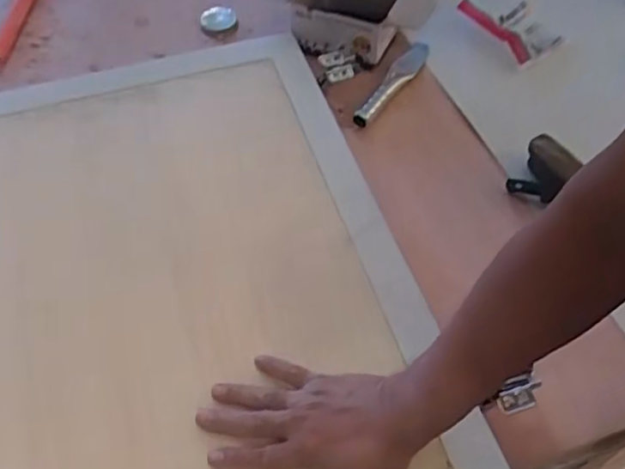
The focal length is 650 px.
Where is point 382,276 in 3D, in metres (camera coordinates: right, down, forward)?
(0.073, 0.044, 0.684)

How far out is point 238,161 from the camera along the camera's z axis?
0.688m

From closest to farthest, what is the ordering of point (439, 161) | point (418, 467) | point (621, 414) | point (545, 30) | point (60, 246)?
1. point (418, 467)
2. point (621, 414)
3. point (60, 246)
4. point (439, 161)
5. point (545, 30)

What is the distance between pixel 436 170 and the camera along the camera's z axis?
2.669ft

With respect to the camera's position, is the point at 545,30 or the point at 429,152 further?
the point at 545,30

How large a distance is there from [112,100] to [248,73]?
0.181m

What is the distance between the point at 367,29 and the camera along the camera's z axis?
2.929ft

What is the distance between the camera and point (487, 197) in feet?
2.607

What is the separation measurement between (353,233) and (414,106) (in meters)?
0.251

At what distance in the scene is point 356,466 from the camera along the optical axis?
512 millimetres

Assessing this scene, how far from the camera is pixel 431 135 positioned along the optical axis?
2.764ft

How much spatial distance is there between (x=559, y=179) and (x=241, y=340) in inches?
16.14

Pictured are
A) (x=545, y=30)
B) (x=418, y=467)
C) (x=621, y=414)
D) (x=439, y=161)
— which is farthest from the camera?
(x=545, y=30)

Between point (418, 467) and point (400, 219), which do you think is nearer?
point (418, 467)

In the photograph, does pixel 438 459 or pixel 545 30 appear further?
pixel 545 30

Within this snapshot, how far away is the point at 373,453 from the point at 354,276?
8.53 inches

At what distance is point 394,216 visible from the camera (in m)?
0.762

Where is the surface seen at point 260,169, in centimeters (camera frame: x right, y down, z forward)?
(-5.6, -6.9, 70.1)

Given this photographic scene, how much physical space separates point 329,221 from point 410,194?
0.136 m

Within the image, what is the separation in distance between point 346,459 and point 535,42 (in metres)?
0.665

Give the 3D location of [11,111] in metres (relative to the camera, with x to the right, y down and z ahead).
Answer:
(-0.373, -0.153, 0.811)

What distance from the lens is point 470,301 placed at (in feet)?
1.582

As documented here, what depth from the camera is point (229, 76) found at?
0.862m
